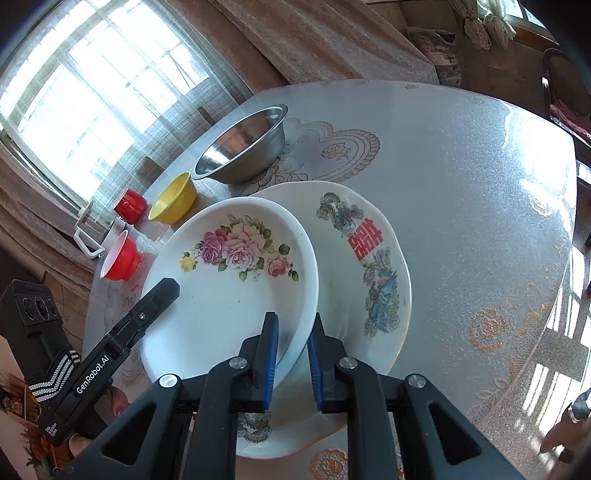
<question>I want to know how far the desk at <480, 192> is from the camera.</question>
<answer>140 mm</answer>
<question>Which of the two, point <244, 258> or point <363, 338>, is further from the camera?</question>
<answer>point <244, 258></answer>
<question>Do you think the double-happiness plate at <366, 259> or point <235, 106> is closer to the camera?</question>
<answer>the double-happiness plate at <366, 259></answer>
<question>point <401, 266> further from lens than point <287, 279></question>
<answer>no</answer>
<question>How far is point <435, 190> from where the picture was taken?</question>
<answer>163 mm</answer>
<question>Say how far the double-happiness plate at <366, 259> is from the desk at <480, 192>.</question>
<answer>128 mm</answer>
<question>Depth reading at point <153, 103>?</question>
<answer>748 mm</answer>
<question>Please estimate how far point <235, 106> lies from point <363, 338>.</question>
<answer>1169 mm</answer>
